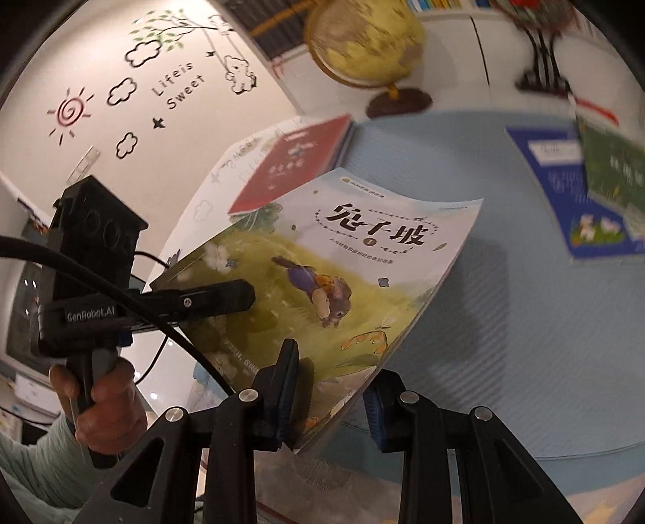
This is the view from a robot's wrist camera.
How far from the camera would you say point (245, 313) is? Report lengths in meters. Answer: Approximately 0.144 meters.
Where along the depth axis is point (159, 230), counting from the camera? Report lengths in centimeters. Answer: Approximately 122.4 centimeters.
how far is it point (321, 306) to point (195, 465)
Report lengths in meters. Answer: Approximately 0.100 meters.
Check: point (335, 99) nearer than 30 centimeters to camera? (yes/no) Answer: No.
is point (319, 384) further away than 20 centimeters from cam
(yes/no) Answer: No.
